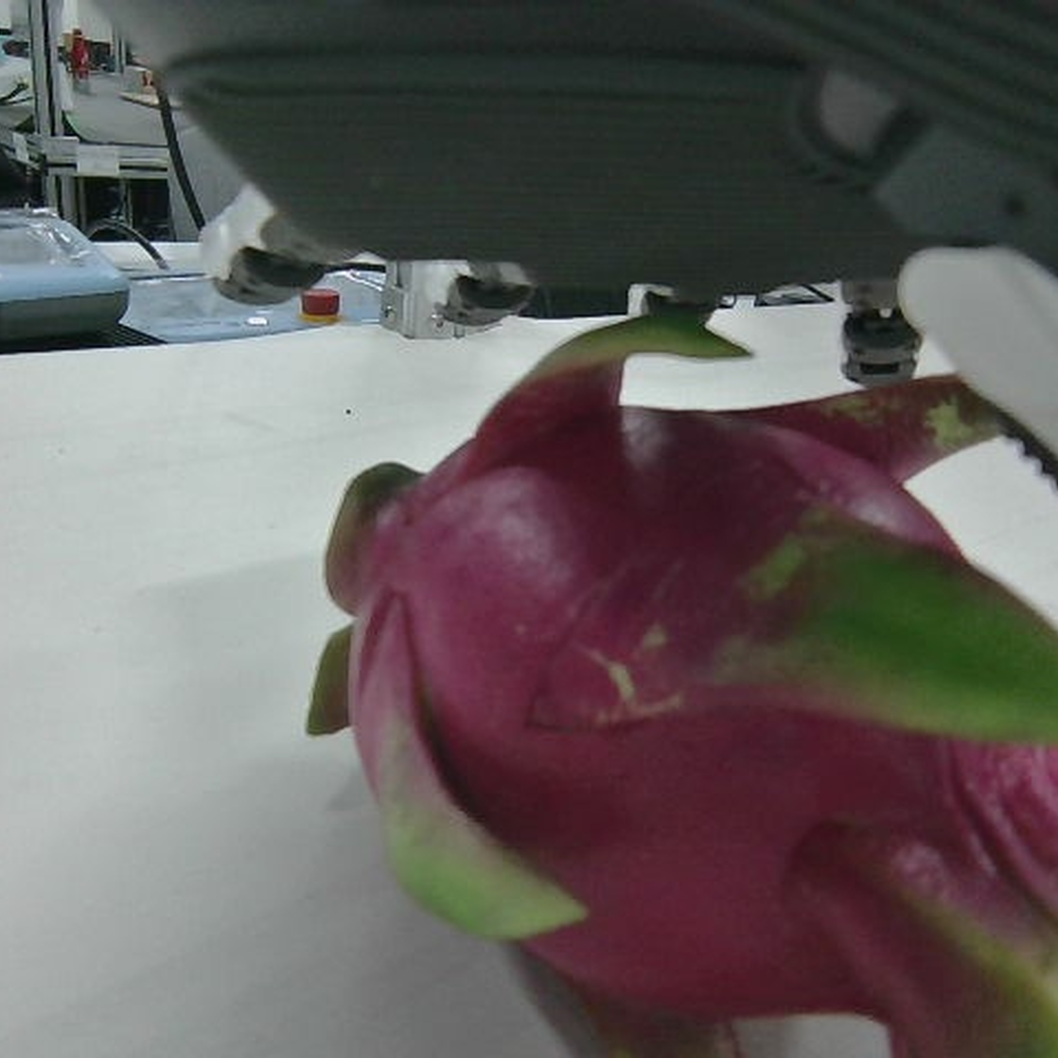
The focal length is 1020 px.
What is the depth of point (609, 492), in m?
0.124
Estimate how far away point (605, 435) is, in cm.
13.1
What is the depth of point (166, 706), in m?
0.241
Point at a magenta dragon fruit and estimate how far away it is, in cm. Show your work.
Position in the image: (708, 732)
Edges: (505, 940), (1034, 616)
Size in the image = √((1034 - 505)² + (940 - 616)²) = 620 px
True size ≈ 6.9 cm
Depth = focal length × true size / size in the image = 1020 × 6.9 / 620 = 11.4 cm
